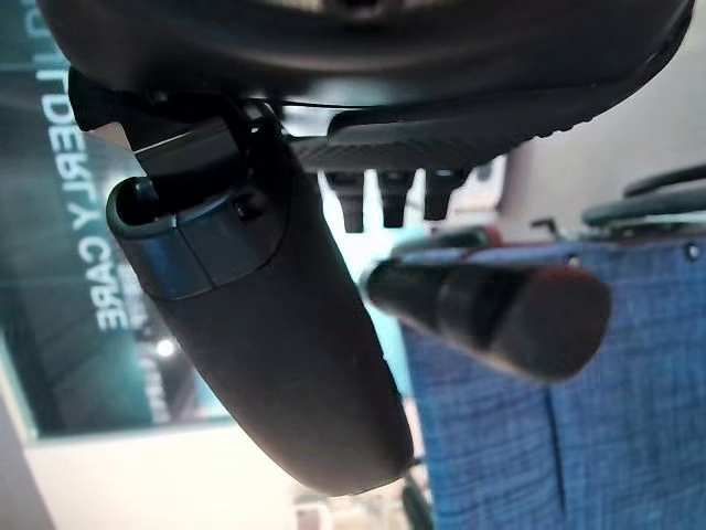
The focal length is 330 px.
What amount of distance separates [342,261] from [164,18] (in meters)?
0.047

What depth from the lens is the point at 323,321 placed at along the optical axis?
66 millimetres

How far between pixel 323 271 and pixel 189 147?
0.100 feet

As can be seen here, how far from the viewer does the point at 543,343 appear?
0.378 ft

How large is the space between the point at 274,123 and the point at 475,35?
1.32 inches

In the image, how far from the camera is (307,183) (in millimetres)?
64

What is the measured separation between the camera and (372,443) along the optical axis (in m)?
0.076

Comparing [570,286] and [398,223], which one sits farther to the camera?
[398,223]

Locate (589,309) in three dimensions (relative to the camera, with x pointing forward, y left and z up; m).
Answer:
(0.111, -0.079, -0.011)

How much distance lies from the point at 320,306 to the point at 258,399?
0.079 ft

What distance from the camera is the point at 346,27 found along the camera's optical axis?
0.041m

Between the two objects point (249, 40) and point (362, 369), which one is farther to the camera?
point (362, 369)

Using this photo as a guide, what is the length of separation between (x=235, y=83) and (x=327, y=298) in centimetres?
3.9

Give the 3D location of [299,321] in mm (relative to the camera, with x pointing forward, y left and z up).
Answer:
(64, 10, -9)

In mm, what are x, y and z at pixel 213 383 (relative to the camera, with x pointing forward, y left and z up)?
(68, 28, -22)

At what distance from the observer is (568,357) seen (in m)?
0.119

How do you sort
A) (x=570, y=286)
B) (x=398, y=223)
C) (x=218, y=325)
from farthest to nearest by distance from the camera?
(x=398, y=223)
(x=570, y=286)
(x=218, y=325)

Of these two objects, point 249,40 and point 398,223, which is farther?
point 398,223

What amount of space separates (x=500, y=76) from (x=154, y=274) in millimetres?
61

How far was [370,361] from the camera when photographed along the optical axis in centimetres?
7.3

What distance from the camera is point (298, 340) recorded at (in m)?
0.065

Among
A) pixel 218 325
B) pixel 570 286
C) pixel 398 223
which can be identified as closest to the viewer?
pixel 218 325

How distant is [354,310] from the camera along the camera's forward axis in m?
0.071
